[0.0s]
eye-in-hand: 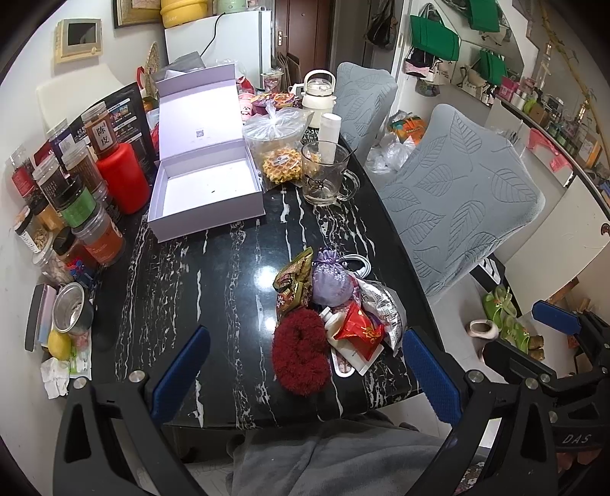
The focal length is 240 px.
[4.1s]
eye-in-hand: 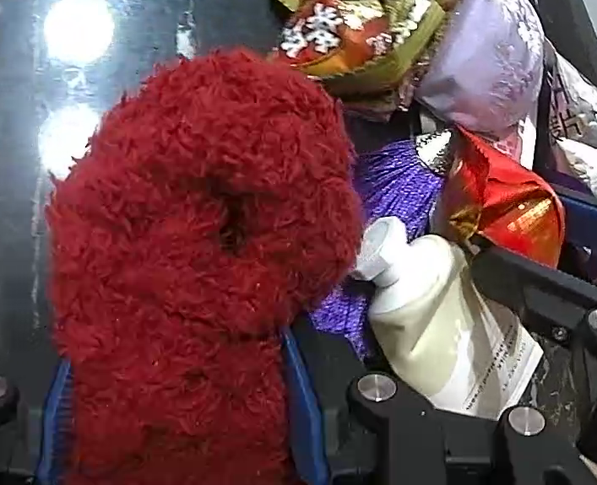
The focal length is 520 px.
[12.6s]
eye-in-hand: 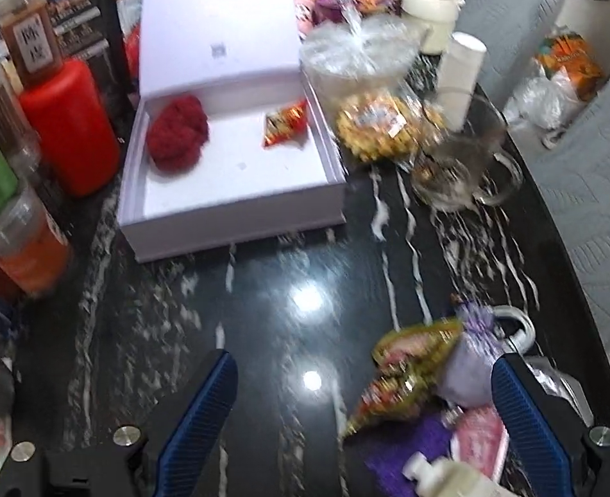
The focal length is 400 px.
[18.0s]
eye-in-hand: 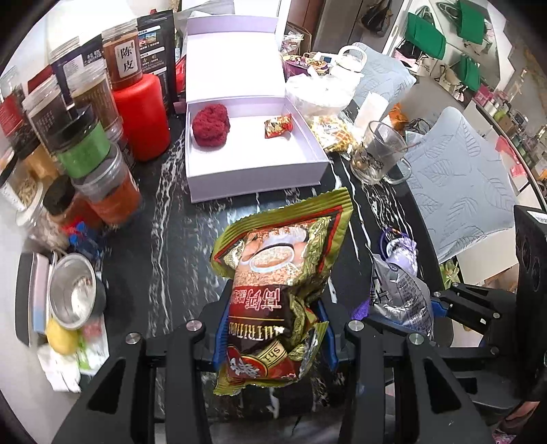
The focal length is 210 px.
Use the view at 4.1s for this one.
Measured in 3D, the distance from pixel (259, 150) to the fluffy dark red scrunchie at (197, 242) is 19 mm.
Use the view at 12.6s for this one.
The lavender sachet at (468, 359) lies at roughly 266 mm from the camera.
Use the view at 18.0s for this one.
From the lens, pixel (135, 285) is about 238 mm away.
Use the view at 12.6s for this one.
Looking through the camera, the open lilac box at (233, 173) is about 449 mm away.
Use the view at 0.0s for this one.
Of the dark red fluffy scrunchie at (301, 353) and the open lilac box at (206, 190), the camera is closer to the dark red fluffy scrunchie.
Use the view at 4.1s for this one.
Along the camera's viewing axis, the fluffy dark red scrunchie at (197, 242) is 85 mm out.
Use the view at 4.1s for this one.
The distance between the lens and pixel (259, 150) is 86 mm.
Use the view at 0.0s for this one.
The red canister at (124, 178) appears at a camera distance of 369 mm.
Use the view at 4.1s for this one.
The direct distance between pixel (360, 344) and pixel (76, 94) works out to 120 mm.
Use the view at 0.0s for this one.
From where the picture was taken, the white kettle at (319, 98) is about 577 mm away.
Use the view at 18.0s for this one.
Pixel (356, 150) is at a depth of 368 mm.
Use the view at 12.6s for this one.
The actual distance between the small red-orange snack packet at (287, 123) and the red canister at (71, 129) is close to 259 mm.
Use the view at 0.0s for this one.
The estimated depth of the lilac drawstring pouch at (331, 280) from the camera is 315 mm.
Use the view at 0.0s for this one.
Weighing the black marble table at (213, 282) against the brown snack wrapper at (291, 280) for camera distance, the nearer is the brown snack wrapper.
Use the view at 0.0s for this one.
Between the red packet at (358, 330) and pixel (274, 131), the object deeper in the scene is pixel (274, 131).
